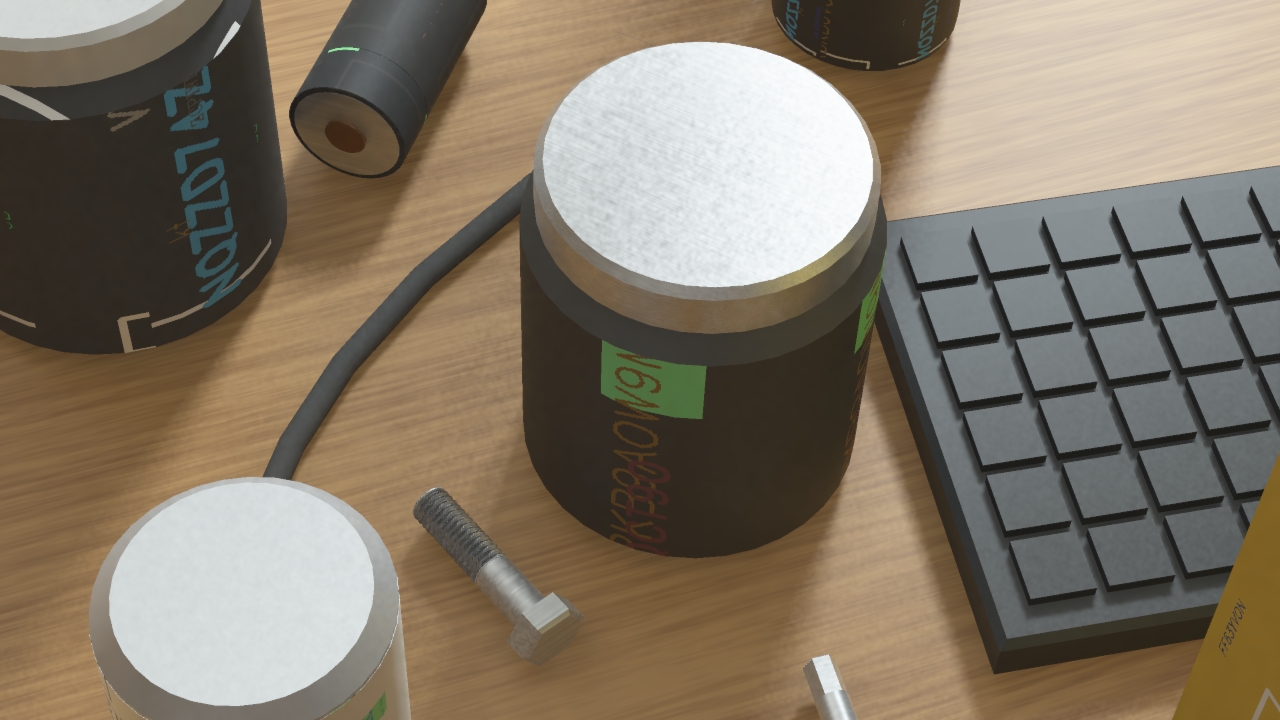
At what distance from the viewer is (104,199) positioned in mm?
566

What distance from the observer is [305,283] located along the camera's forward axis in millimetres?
633

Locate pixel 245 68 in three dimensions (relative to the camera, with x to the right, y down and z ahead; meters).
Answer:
(-0.092, -0.068, 0.573)

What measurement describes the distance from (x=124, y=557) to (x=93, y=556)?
0.164 m

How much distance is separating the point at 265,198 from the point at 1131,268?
0.220 m

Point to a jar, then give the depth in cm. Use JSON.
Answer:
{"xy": [698, 296], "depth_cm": 50.6}

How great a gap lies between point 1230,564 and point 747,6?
8.87 inches

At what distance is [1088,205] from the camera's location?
63.8 cm

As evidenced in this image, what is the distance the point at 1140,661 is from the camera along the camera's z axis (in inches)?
22.46

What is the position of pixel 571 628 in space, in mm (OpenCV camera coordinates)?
(-16, 62, 562)

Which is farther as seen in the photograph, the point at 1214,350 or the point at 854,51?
the point at 854,51

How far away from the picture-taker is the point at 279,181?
24.49 inches

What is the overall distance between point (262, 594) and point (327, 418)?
191 millimetres

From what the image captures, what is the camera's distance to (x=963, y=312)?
2.005 feet

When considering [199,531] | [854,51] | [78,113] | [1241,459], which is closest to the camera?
[199,531]

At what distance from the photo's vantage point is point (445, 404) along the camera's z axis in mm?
611

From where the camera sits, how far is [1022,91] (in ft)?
2.238

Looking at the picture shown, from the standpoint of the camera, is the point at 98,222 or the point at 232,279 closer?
the point at 98,222
